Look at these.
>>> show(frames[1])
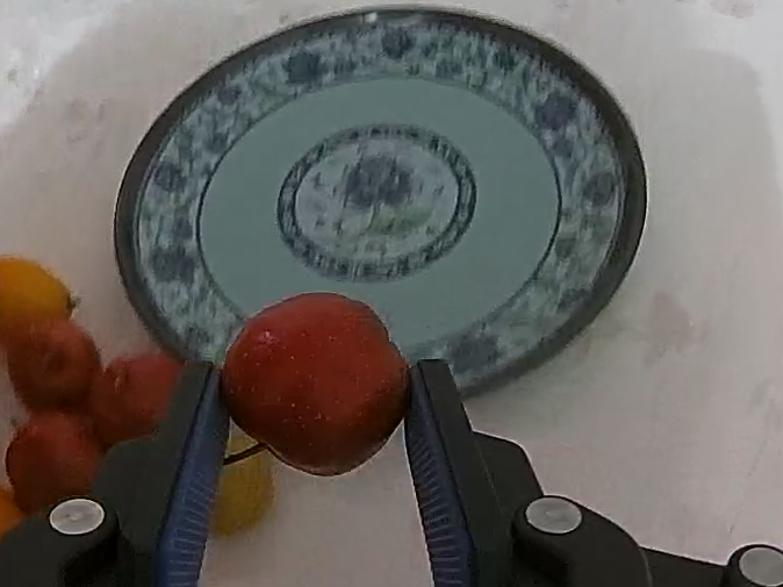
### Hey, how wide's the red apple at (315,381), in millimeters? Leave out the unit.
30

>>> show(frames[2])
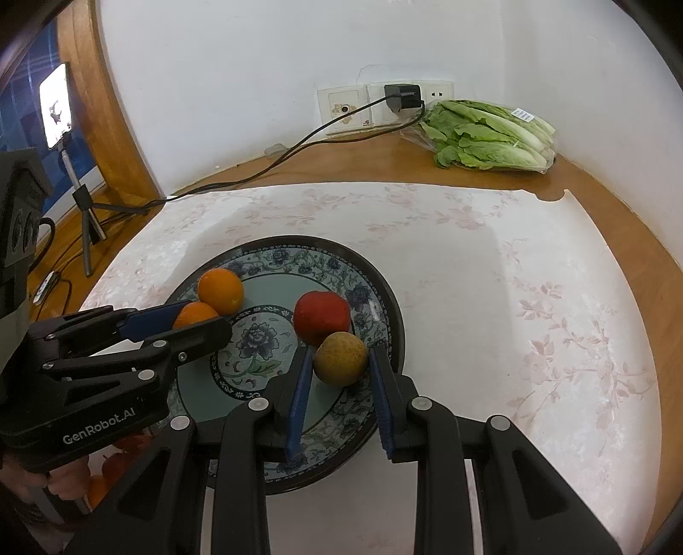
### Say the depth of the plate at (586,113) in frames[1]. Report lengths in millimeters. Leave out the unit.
239

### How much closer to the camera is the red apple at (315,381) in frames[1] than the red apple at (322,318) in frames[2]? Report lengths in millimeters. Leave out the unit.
24

